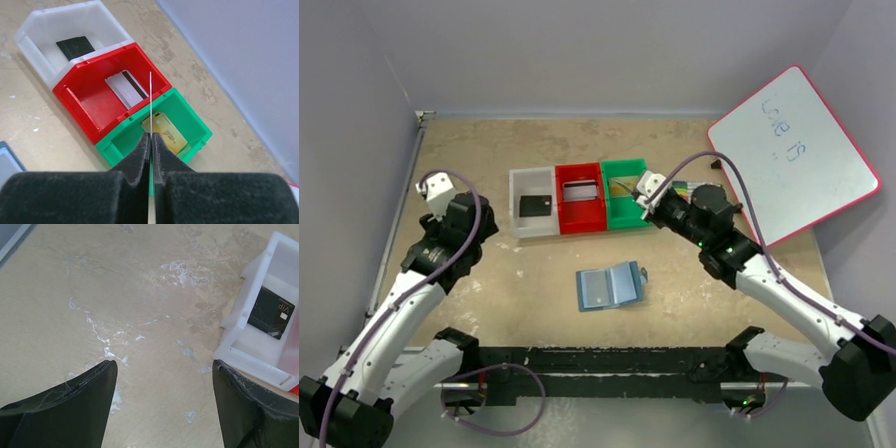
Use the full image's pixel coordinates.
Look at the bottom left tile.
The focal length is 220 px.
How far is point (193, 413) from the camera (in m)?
0.313
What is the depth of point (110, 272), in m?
0.326
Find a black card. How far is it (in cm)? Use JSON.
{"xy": [271, 312], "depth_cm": 34.5}
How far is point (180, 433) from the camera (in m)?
0.307
